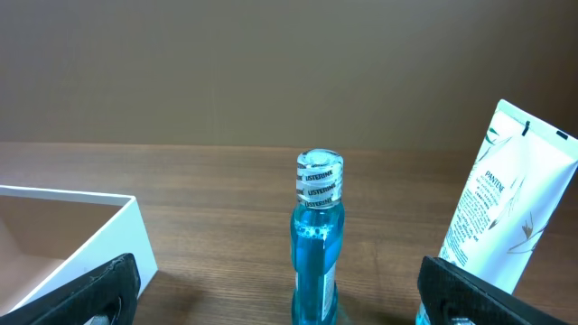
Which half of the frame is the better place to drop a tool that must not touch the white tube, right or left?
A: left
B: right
A
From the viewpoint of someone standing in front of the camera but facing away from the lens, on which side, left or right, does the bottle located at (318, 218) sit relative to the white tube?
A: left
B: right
A
